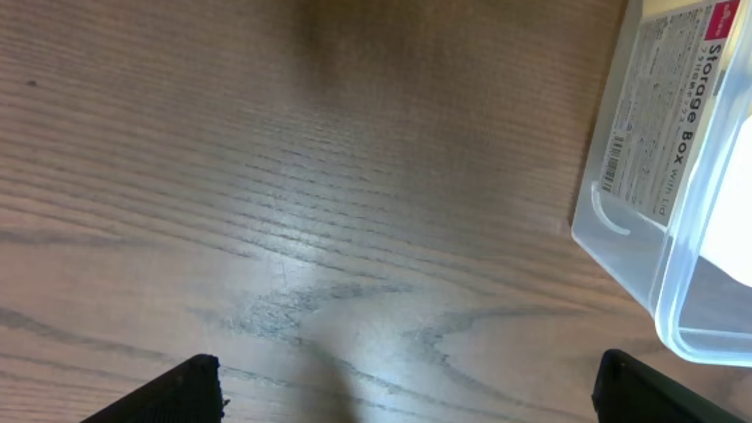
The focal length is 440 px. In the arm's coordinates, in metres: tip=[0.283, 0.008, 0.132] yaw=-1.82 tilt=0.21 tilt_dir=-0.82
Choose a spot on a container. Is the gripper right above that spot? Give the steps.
Container: at (700, 220)
Where the gripper would land: (367, 208)
Gap right in the picture ~ 0.108 m
Gap up in the picture ~ 0.019 m, after correcting for the viewing angle (in raw pixels, the point is below the landing spot)
Picture right, in the arm's axes = (cos(yaw), sin(yaw)) = (cos(-1.82), sin(-1.82)) = (-0.247, -0.969)
Picture up, in the arm's axes = (-sin(yaw), cos(yaw)) = (0.969, -0.247)
Move = gap right * picture right + gap up * picture up = 0.108 * (-0.247, -0.969) + 0.019 * (0.969, -0.247) = (-0.008, -0.109) m
Goal = tip + move = (0.283, 0.008) + (-0.008, -0.109) = (0.275, -0.101) m
Length of the move = sqrt((-0.008)**2 + (-0.109)**2) = 0.109 m
Lined up (within 0.02 m)? 0.109 >= 0.02, so no
